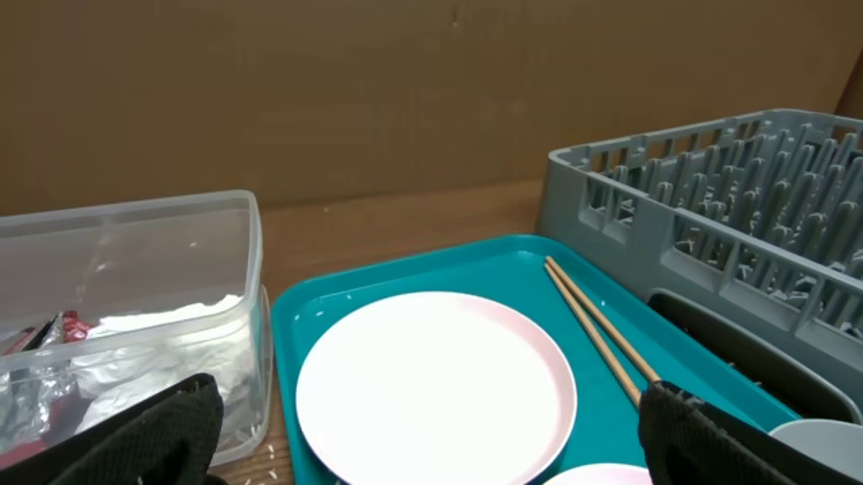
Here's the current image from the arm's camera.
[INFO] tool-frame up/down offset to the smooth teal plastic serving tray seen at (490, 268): down by 15.0 centimeters
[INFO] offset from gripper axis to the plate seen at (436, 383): right by 0.2 centimeters, then down by 15.5 centimeters
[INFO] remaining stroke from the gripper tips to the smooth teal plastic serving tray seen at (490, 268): 32.5 centimeters
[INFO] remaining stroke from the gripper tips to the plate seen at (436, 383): 16.6 centimeters
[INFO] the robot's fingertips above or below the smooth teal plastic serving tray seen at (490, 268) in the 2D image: below
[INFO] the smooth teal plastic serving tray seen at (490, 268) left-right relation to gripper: right
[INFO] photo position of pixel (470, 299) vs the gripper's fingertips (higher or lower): higher
